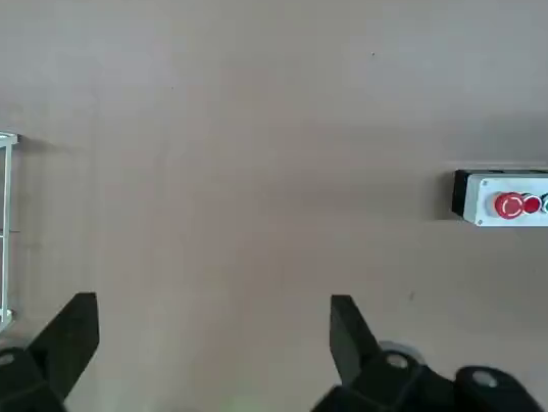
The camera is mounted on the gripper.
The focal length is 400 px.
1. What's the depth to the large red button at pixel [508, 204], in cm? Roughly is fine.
About 56 centimeters.
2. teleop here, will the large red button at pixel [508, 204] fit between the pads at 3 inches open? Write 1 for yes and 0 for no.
1
